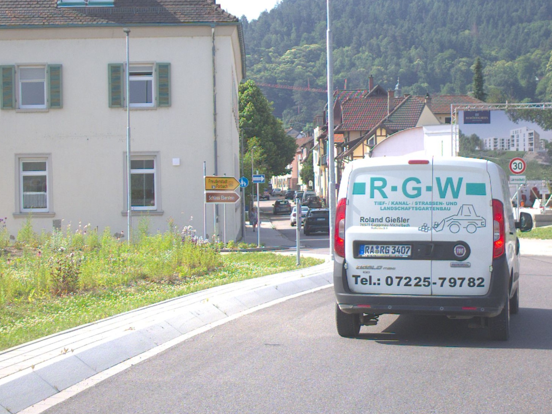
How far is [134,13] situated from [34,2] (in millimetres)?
4015

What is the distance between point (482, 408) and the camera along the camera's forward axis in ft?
29.4

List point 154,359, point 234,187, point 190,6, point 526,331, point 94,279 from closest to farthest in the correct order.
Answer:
point 154,359 → point 526,331 → point 94,279 → point 234,187 → point 190,6

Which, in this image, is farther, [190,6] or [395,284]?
[190,6]

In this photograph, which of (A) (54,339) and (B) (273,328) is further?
(B) (273,328)

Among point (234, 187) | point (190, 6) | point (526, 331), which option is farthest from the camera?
point (190, 6)

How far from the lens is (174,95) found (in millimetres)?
50138

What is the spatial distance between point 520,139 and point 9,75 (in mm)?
21618

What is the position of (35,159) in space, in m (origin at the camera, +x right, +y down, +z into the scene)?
(-9.43, -1.87, 50.41)

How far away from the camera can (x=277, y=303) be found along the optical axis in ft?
56.5

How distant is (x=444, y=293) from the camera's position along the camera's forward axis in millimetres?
12251

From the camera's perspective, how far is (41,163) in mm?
53256

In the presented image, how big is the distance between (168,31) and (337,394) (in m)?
41.6

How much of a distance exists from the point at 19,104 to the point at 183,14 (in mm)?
7284

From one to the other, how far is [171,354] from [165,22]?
3910cm

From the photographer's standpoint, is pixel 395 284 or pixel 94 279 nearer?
pixel 395 284

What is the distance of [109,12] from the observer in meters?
50.3

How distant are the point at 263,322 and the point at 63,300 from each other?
11.5 ft

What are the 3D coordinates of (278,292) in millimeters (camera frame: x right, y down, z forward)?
(35, 1186, 17884)

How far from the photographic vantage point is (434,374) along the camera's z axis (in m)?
10.7

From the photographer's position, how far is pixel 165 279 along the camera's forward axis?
2119 cm

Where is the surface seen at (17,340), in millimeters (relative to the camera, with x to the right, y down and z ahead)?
(-2360, 1208, 11782)

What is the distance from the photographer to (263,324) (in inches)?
574
